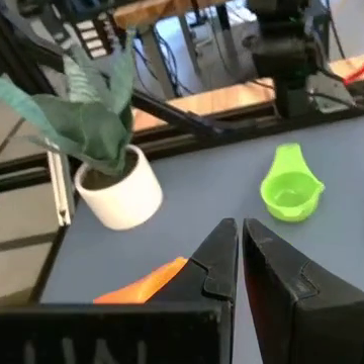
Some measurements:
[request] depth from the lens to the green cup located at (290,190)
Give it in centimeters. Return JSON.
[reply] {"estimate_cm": 39.8}
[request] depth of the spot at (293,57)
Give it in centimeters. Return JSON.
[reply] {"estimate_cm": 41.7}
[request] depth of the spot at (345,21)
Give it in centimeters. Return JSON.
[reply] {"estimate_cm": 258.9}
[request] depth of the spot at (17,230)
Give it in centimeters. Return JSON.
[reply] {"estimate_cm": 193.8}
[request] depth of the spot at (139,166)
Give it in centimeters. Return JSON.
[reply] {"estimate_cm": 43.4}
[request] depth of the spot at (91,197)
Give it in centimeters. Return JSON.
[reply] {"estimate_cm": 42.8}
